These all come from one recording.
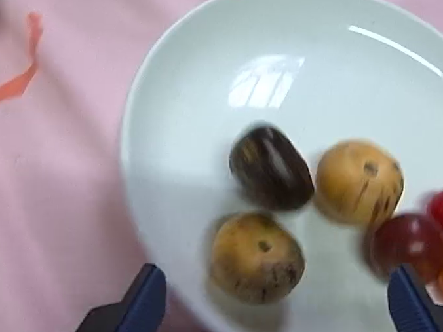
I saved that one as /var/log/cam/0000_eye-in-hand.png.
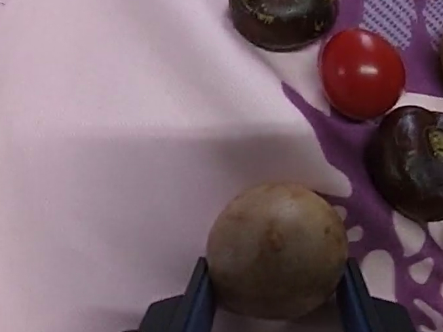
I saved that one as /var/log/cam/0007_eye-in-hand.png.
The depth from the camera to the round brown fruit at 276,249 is 10.4 centimetres.
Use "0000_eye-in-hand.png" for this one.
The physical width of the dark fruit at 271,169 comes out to 3.1 centimetres.
